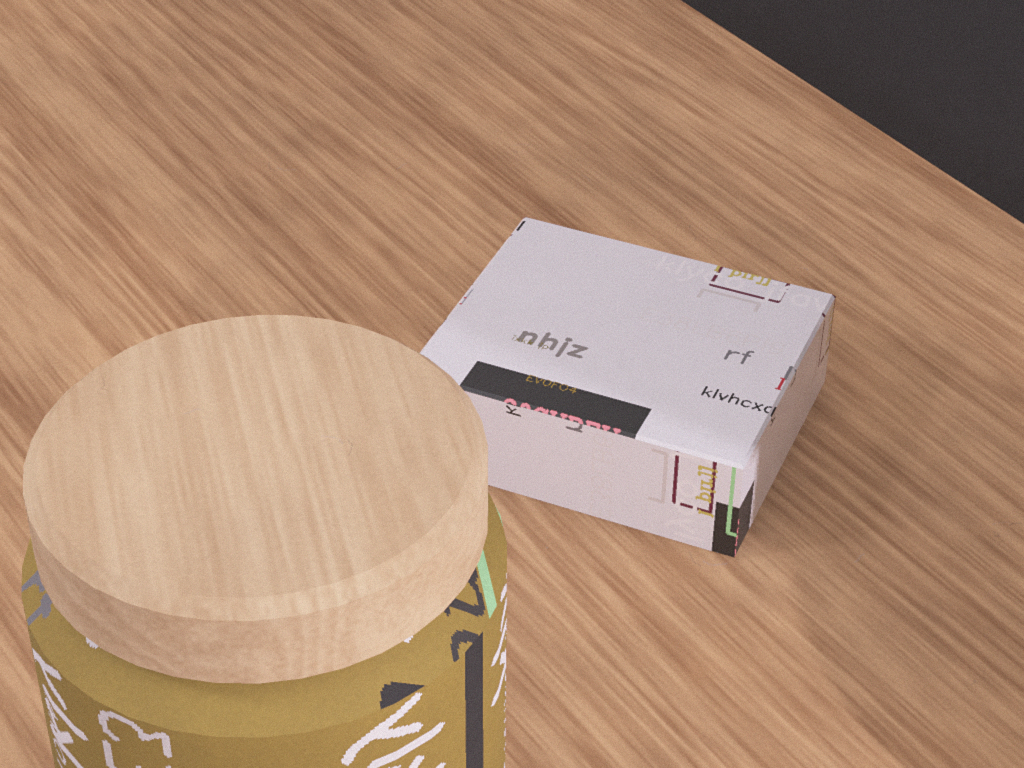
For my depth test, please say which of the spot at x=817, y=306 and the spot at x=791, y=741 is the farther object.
the spot at x=817, y=306
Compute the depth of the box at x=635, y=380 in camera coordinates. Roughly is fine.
484 mm
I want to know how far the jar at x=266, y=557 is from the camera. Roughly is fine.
257 mm
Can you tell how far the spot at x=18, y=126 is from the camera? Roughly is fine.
623 mm
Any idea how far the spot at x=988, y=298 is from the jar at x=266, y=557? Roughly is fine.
344 mm
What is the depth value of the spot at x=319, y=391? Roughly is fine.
283 mm
